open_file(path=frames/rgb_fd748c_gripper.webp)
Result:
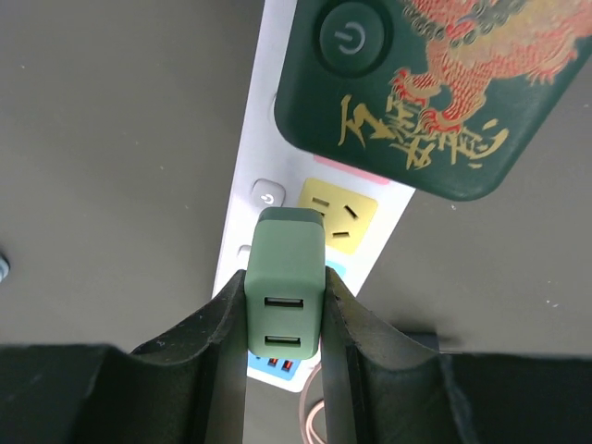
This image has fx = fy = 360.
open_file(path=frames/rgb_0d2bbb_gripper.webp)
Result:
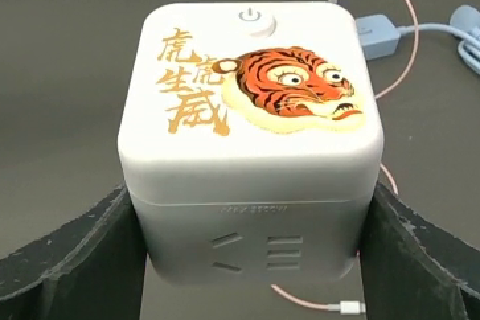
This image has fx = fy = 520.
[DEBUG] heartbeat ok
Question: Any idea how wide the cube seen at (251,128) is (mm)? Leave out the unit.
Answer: 54

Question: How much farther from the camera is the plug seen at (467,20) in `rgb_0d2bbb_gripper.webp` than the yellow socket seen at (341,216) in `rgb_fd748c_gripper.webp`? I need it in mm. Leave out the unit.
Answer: 422

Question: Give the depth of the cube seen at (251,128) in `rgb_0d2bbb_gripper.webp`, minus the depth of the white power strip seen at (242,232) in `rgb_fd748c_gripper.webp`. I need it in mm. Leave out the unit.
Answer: -80

